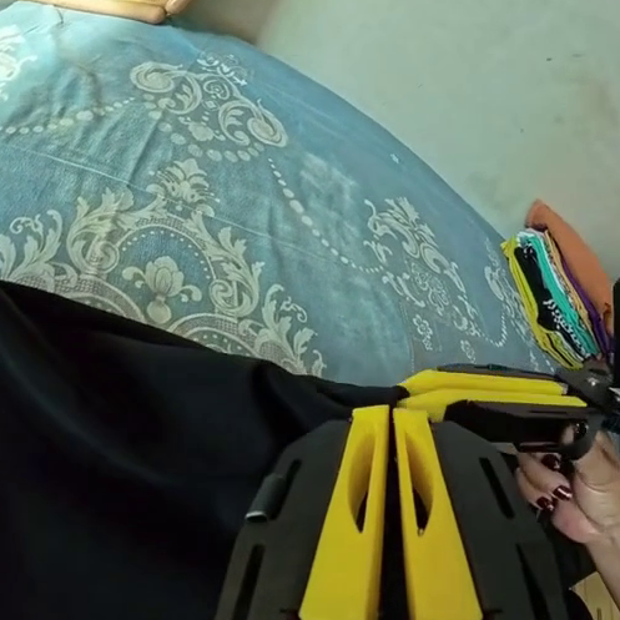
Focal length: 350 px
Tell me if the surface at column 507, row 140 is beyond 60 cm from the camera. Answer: yes
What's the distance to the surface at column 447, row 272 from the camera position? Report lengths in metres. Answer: Around 0.792 m.
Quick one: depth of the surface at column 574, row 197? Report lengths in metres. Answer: The depth is 1.181 m.
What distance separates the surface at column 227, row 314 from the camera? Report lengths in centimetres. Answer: The depth is 38.2 cm.
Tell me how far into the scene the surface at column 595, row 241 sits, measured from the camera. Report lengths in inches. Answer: Roughly 52.1 in.
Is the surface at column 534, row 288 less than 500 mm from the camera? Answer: no
